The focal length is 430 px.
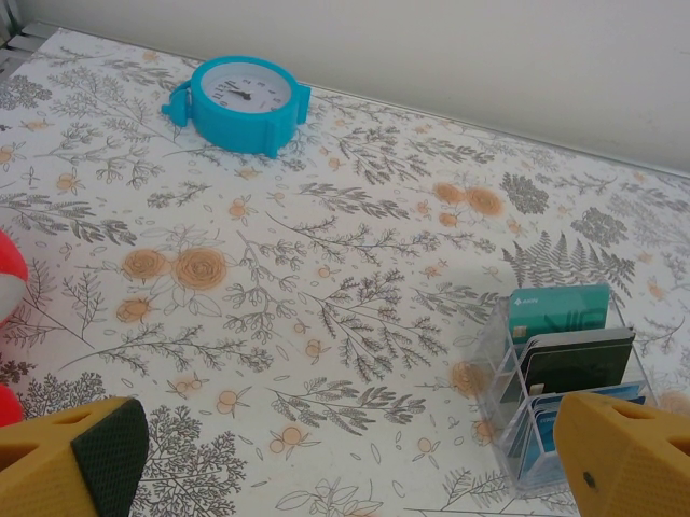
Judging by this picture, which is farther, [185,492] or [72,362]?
[72,362]

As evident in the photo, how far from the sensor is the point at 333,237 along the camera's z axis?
1.230 ft

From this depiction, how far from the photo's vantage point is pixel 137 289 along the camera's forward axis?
30.7 centimetres

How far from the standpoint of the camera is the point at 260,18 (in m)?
0.501

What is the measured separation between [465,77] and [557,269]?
0.278 metres

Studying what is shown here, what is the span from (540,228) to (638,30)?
10.47 inches

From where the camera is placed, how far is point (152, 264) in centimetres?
32.1

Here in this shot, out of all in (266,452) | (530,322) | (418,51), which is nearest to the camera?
(266,452)

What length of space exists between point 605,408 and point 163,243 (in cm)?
32.0

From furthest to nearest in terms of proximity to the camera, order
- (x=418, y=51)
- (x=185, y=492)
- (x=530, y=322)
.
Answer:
(x=418, y=51)
(x=530, y=322)
(x=185, y=492)

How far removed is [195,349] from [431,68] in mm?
444

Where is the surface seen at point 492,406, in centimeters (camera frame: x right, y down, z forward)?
(10.7, 10.5, 29.8)

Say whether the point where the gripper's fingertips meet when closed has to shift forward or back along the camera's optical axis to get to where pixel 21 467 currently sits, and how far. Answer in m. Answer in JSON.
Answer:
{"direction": "back", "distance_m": 0.030}

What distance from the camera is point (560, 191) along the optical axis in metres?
0.490

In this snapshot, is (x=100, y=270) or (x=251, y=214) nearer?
(x=100, y=270)

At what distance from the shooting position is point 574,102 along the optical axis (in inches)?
21.86

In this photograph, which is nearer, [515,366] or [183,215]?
[515,366]

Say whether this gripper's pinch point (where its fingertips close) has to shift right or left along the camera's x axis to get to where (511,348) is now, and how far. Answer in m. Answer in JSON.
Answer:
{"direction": "right", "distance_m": 0.111}

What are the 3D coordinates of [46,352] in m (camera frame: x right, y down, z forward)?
(-0.187, 0.060, 0.268)

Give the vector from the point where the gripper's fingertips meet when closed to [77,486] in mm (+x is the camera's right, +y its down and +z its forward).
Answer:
(-47, 4, -21)

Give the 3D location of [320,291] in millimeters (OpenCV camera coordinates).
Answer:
(-16, 26, 340)

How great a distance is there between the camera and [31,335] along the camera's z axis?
0.272 m

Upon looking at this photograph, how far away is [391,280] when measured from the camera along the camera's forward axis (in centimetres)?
36.1

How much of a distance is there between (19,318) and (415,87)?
493mm

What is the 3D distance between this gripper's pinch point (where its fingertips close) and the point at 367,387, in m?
0.216

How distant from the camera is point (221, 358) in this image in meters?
0.291

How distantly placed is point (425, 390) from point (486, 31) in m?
0.421
